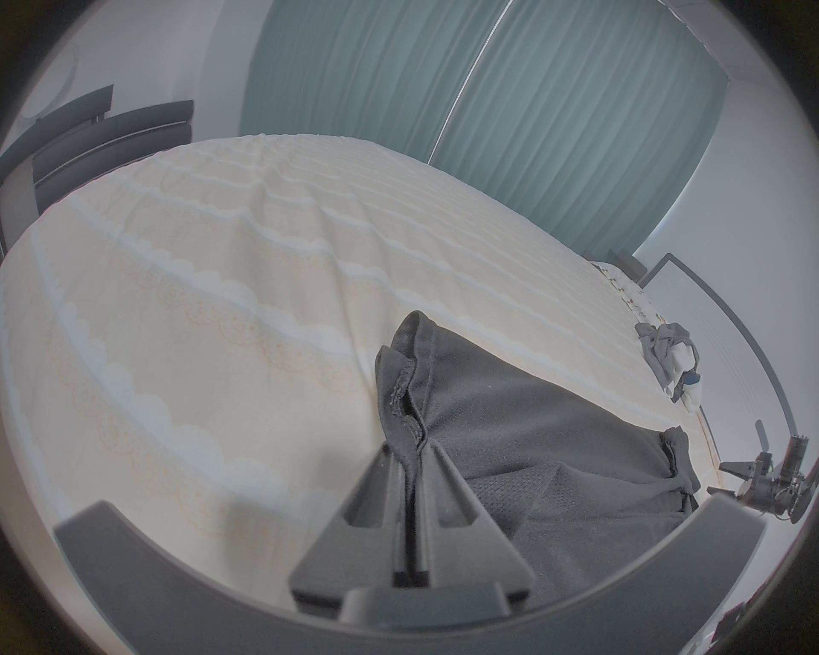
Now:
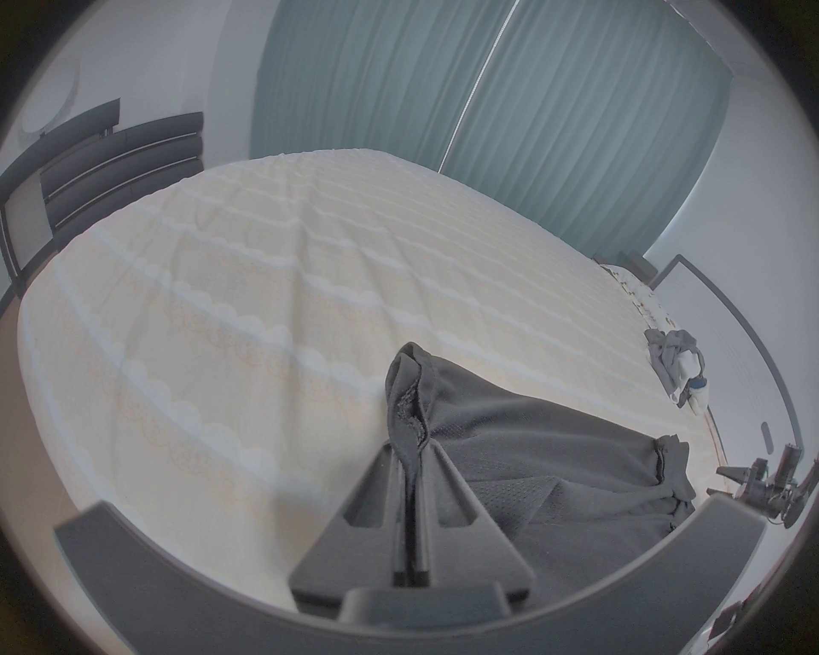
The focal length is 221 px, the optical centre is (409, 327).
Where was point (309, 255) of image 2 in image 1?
[263, 209]
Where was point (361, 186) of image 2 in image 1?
[338, 163]
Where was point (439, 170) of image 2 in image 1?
[428, 162]
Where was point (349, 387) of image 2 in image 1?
[270, 334]
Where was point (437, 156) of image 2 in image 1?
[425, 149]
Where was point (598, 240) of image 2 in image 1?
[587, 238]
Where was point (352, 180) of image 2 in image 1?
[331, 158]
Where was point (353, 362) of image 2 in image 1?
[282, 308]
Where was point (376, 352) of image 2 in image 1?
[313, 300]
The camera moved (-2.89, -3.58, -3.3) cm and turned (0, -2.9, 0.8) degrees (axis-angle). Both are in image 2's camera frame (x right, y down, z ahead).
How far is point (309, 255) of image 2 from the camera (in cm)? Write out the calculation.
In image 1: (263, 209)
Lens distortion: too large to triangulate
Depth by eye ≈ 21.5 cm
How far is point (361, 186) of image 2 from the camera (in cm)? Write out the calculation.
In image 1: (338, 163)
Lens distortion: too large to triangulate
Depth by eye ≈ 43.1 cm
